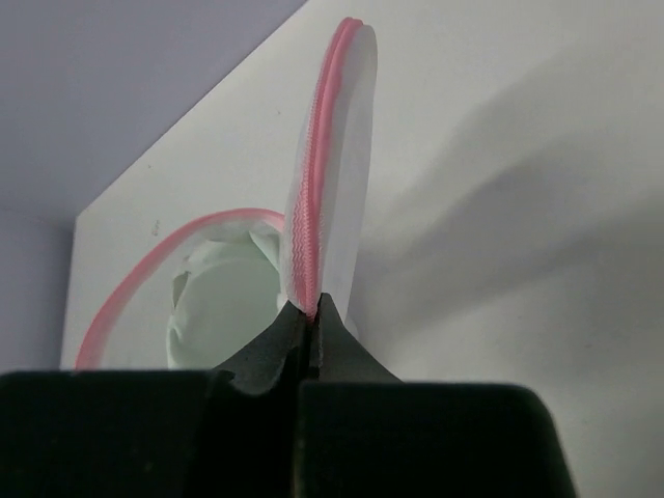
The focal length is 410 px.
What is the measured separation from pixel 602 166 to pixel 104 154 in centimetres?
68.7

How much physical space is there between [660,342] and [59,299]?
0.824m

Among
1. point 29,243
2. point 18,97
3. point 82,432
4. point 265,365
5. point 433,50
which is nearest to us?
point 82,432

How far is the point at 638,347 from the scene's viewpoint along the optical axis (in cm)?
21.9

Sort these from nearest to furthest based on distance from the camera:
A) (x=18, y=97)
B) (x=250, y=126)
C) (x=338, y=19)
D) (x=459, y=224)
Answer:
(x=459, y=224)
(x=338, y=19)
(x=250, y=126)
(x=18, y=97)

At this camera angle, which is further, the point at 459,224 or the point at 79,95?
the point at 79,95

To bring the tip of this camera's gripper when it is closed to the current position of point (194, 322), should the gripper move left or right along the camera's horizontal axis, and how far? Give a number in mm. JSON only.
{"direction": "left", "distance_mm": 81}

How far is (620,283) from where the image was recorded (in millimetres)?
233

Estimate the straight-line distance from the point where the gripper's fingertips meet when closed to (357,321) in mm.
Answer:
187

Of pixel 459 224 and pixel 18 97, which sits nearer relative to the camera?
pixel 459 224

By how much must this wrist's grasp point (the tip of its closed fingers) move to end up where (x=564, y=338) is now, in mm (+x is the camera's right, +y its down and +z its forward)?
(146, 35, 92)

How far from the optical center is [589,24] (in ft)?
0.951

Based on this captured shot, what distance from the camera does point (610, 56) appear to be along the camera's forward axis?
0.902 feet

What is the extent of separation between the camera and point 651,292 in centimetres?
22.4

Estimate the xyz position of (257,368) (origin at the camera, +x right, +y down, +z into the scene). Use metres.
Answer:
(-0.014, 0.023, 0.080)

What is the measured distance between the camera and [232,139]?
52.4 centimetres

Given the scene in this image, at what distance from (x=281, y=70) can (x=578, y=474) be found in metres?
0.492

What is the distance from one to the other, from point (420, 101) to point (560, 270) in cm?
19.2

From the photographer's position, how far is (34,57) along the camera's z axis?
508 millimetres

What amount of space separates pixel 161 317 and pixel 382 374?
47.6 cm

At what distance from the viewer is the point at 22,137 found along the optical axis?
1.967ft

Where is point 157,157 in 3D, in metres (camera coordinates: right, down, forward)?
(-0.274, -0.150, 0.640)

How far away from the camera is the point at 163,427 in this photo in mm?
31

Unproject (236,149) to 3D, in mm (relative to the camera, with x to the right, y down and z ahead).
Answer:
(-119, -128, 512)

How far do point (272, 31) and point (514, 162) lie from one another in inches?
16.02

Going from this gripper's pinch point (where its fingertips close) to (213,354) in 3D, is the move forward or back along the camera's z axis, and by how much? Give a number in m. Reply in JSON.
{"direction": "forward", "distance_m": 0.102}

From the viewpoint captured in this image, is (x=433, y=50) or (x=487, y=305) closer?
(x=487, y=305)
